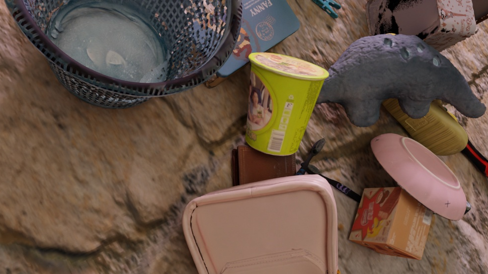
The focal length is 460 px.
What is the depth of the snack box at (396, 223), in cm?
73.1
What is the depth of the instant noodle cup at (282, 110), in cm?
64.6
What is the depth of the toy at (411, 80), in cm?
71.3
